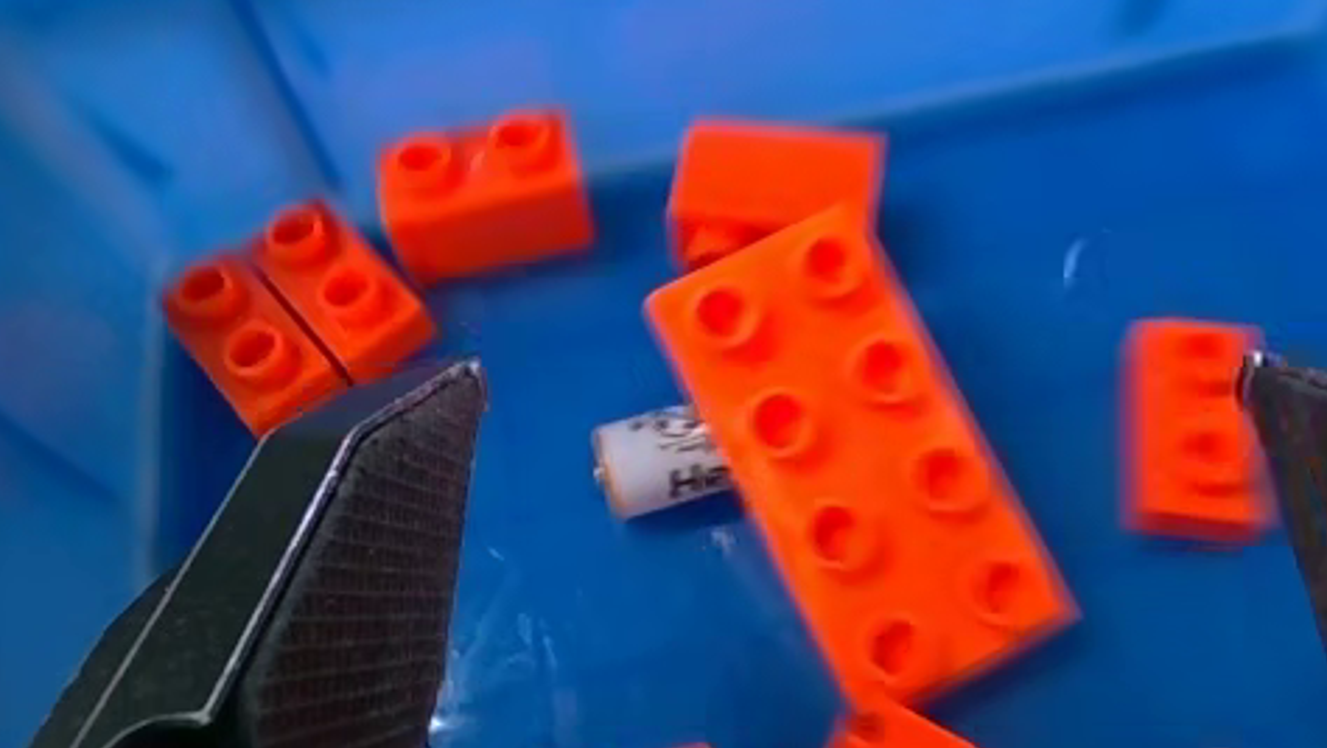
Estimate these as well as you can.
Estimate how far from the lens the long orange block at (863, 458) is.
150 millimeters

